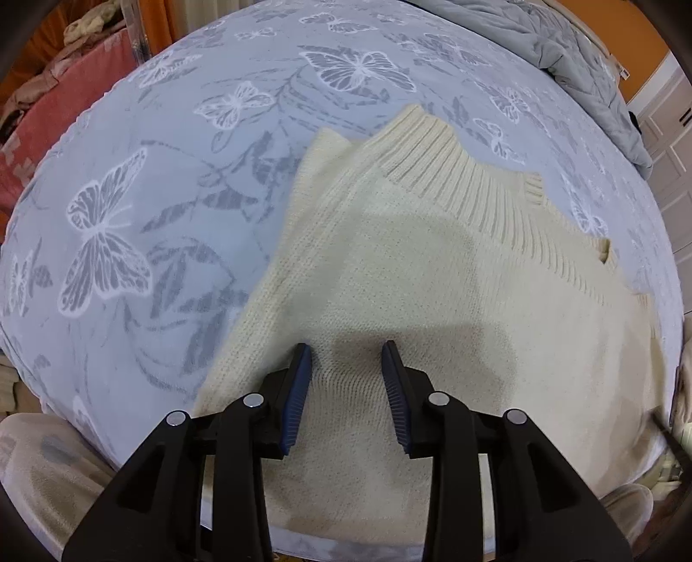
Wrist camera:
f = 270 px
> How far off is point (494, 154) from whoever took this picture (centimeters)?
21.4
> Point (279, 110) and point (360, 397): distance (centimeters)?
21.5
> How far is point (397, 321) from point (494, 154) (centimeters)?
20.6
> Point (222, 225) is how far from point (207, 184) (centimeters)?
3.5
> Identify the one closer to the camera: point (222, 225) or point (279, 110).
point (222, 225)
